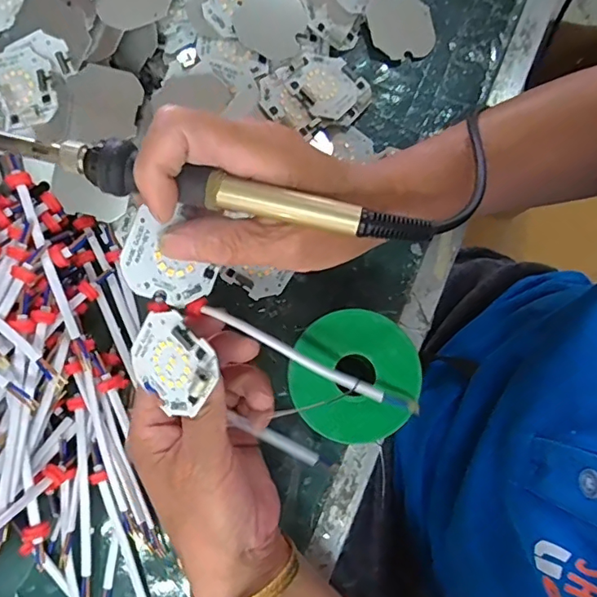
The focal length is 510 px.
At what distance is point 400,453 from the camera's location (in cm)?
44.4

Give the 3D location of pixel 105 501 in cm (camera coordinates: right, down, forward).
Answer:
(-11.7, 12.3, 31.1)

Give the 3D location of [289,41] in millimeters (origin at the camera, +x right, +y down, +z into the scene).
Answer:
(-6, -172, 344)

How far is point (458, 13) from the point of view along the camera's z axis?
368mm

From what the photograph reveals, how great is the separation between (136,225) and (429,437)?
0.30 meters

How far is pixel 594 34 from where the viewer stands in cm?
81.0

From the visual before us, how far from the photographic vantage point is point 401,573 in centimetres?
45.3

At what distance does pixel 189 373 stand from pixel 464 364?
0.816 ft

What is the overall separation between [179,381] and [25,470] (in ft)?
0.41

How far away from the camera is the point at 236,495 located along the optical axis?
24.3cm

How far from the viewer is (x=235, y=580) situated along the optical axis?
0.24m

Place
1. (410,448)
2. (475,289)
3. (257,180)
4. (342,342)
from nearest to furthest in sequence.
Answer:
(257,180)
(342,342)
(410,448)
(475,289)

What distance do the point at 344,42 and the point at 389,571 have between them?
429mm

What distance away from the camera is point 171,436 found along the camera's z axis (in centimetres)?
25.1

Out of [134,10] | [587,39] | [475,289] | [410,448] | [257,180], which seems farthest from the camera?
[587,39]

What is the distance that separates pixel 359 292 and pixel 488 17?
8.71 inches

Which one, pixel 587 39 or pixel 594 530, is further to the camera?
pixel 587 39

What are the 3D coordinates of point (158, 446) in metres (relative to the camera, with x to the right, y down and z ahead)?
(-0.067, 0.071, 0.248)

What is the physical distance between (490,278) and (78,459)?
14.89 inches

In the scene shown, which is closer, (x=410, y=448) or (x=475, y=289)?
(x=410, y=448)

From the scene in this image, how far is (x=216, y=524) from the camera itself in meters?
0.24

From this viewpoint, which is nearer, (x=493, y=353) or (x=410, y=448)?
(x=493, y=353)

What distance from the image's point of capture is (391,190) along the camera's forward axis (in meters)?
0.25
